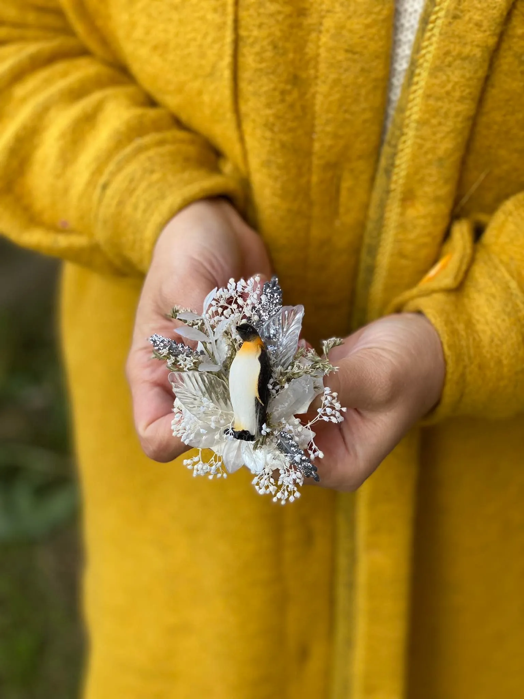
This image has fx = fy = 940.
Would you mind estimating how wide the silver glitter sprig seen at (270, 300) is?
Just about 1.0 cm.
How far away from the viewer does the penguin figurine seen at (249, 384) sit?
The camera is 37.7 cm from the penguin figurine seen at (249, 384).
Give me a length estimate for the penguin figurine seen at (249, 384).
My estimate is 4.7 cm.
